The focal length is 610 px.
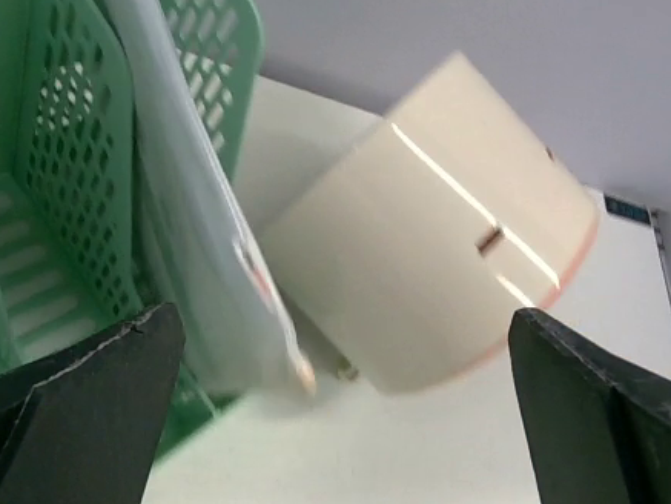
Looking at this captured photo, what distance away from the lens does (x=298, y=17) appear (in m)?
0.590

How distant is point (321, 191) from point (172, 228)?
117 millimetres

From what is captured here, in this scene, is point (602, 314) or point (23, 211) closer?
point (23, 211)

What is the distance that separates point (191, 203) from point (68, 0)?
123 millimetres

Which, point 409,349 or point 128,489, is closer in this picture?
point 128,489

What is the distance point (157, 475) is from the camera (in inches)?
18.87

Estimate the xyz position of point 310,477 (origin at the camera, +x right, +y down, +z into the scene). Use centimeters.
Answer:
(-2.1, 20.0, 53.7)

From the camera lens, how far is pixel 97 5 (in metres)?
0.284

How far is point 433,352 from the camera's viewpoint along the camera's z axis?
0.416 metres

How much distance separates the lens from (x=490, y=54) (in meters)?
0.635

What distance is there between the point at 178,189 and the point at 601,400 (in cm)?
22.1

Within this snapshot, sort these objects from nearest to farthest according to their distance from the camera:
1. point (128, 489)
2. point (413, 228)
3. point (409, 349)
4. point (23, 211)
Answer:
point (128, 489), point (413, 228), point (409, 349), point (23, 211)

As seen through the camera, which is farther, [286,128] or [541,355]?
[286,128]

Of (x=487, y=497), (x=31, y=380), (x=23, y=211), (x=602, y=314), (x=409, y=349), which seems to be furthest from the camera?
(x=602, y=314)

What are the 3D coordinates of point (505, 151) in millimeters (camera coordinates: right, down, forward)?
(120, -71, 418)

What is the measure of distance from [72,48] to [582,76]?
548 millimetres

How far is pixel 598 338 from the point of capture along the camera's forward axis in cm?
78.4

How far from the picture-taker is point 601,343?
2.569 ft

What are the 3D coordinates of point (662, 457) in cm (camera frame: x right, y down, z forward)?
(4.0, 2.5, 7.1)

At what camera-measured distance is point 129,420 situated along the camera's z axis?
12.1 cm

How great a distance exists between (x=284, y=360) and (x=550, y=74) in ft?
1.823

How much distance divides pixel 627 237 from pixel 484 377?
1.288ft

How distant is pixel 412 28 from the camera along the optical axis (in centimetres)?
60.0
